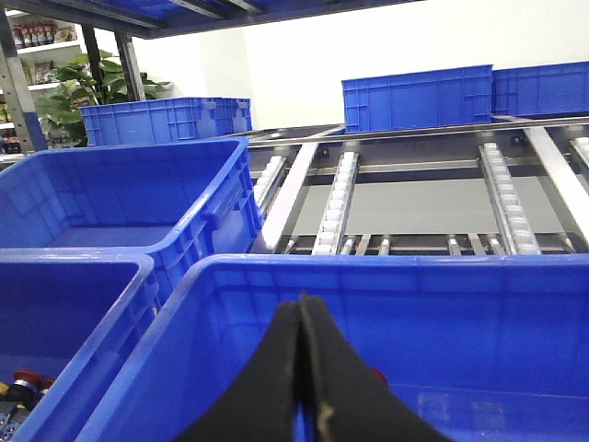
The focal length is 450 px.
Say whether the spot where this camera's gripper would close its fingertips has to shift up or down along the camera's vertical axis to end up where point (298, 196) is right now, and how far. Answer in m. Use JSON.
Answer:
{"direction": "up", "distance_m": 0.059}

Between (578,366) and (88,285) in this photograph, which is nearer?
(578,366)

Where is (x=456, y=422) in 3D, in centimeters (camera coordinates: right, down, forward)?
(15.9, 20.3, 43.9)

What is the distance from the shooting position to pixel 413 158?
107.0cm

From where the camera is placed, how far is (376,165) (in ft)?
3.582

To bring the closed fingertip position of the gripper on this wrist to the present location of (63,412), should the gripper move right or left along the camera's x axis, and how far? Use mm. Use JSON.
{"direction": "left", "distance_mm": 170}

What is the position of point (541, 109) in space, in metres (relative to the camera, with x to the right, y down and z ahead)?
(0.898, -0.364, 1.644)

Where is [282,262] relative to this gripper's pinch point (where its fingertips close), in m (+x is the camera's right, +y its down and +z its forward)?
(-0.012, 0.018, 0.315)

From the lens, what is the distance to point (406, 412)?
0.068m

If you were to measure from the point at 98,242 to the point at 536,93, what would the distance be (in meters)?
1.538

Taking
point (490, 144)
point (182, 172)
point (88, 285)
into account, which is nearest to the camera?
point (88, 285)

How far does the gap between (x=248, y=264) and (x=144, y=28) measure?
196.3 centimetres

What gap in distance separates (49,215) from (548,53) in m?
1.935

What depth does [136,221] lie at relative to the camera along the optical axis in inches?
34.84

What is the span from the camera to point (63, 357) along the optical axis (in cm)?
58.9

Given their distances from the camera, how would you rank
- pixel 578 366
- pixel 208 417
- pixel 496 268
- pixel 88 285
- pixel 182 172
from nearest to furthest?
pixel 208 417 → pixel 496 268 → pixel 578 366 → pixel 88 285 → pixel 182 172

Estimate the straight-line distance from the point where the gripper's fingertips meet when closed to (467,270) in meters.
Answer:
0.311

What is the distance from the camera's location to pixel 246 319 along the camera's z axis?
0.478 meters

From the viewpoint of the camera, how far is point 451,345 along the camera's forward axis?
1.430 feet

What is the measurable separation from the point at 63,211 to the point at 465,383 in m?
0.783

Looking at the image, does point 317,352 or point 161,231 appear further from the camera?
point 161,231

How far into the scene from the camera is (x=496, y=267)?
0.383 m

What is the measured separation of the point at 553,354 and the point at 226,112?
164.5cm

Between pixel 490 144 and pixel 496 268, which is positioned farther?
pixel 490 144

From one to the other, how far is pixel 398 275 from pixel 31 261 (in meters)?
0.400

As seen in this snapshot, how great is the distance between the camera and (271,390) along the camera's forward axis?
7.4cm

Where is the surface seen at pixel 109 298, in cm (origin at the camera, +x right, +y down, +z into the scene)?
(-20.5, 10.0, 51.4)
